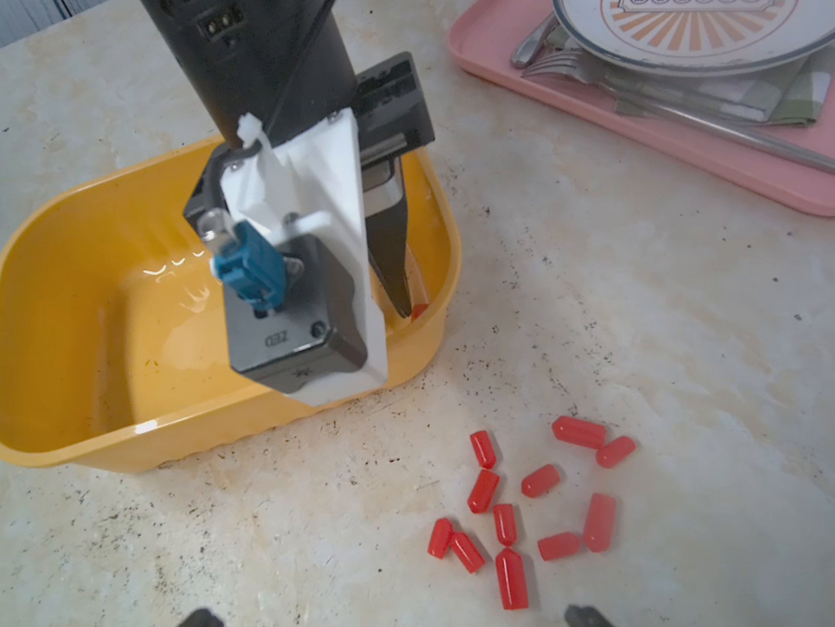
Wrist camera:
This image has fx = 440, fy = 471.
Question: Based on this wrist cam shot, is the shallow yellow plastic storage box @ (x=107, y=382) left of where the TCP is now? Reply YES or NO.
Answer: YES

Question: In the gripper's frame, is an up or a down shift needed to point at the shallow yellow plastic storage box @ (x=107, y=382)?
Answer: down

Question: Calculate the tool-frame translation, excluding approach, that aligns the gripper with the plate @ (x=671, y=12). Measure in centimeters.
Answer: 18.8 centimeters to the right; 15.6 centimeters up

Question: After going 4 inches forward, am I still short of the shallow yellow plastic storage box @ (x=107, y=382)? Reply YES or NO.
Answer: YES

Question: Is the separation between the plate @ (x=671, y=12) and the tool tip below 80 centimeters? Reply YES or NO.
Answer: YES

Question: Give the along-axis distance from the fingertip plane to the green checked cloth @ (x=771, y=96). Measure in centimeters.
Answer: 24.6 centimeters

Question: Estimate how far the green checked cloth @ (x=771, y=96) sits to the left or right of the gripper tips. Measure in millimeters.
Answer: 226 millimeters to the right

